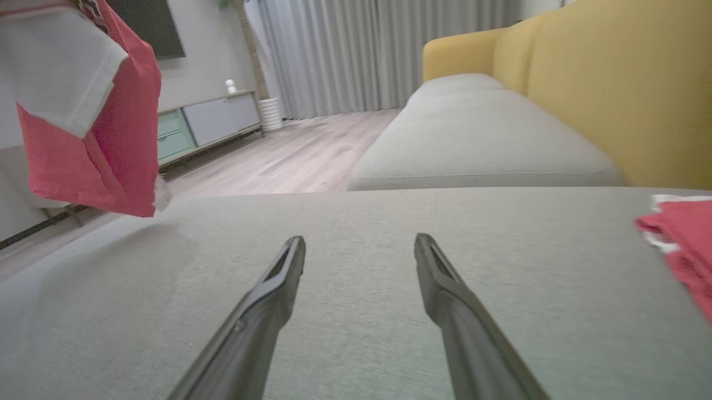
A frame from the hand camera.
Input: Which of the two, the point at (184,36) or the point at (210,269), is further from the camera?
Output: The point at (184,36), by depth.
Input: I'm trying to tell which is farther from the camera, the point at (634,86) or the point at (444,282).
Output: That's the point at (634,86).
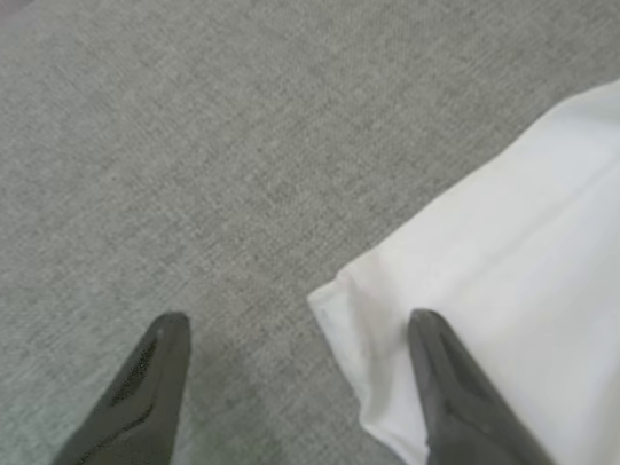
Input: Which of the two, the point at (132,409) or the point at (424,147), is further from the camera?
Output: The point at (424,147), by depth.
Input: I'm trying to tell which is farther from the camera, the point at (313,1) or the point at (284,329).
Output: That's the point at (313,1).
